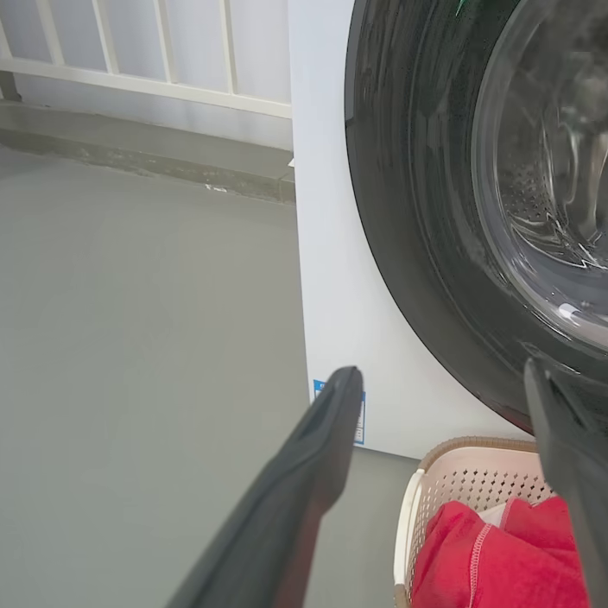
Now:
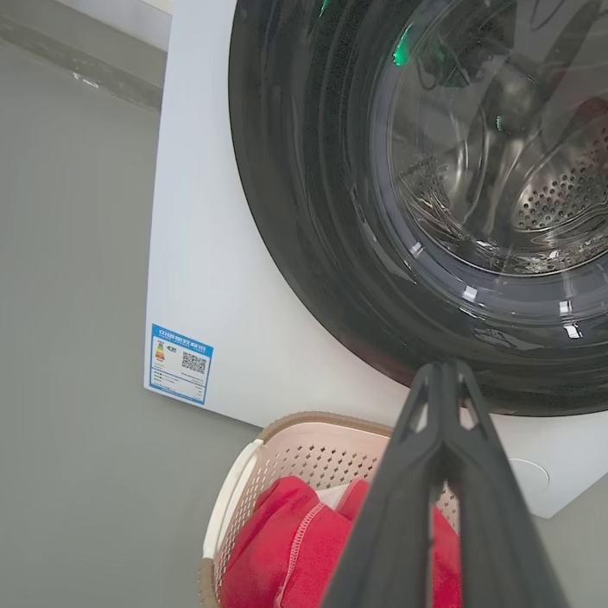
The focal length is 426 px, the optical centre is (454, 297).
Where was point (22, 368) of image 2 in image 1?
[218, 434]
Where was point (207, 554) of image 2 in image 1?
[399, 581]
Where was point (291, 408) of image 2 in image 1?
[443, 437]
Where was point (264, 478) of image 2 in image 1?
[428, 505]
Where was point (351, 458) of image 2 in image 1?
[502, 478]
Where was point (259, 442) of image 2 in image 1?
[421, 472]
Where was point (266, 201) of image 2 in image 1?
[387, 254]
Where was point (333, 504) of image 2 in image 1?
[497, 524]
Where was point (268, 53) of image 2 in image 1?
[366, 126]
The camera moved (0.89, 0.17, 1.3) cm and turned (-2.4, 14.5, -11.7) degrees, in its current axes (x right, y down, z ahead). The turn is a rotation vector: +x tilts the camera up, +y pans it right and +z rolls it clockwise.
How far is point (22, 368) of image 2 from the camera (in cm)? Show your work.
Same point in image 1: (218, 434)
Lens distortion: too large to triangulate
Depth: about 44.3 cm
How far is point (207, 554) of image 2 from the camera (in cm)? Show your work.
Same point in image 1: (399, 581)
Lens distortion: too large to triangulate
Depth: about 29.4 cm
